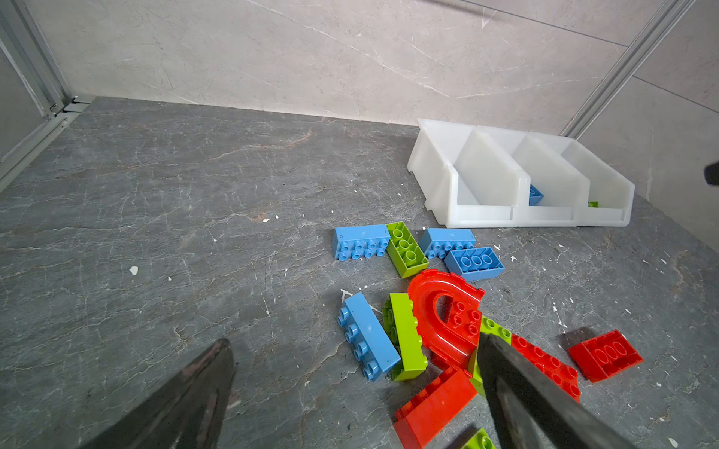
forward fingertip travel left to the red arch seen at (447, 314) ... 5.0 in
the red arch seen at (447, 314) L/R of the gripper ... right
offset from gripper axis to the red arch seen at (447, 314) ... 3.7 in to the right and 4.7 in down
